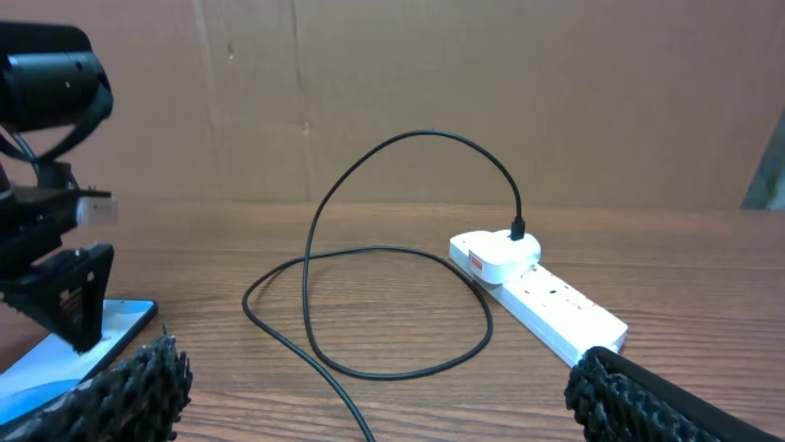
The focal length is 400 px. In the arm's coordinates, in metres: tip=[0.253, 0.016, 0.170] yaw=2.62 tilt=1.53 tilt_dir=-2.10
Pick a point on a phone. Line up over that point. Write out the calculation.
Phone: at (50, 370)
Going straight down, the gripper lands: below the image
Offset right in the image ≈ -0.279 m
Offset up in the image ≈ 0.164 m
Image right, in the arm's axes = (cos(yaw), sin(yaw)) = (cos(2.62), sin(2.62)) = (-0.867, 0.498)
Image up, in the arm's axes = (-sin(yaw), cos(yaw)) = (-0.498, -0.867)
Move = offset right · image right + offset up · image up = -0.279 · (-0.867, 0.498) + 0.164 · (-0.498, -0.867) = (0.160, -0.281) m
Goal = tip + move = (0.253, 0.016) + (0.160, -0.281) = (0.413, -0.265) m
Length of the move = √(0.160² + (-0.281)²) = 0.323 m
Lined up already (within 0.02 m)? 0.323 ≥ 0.02, so no
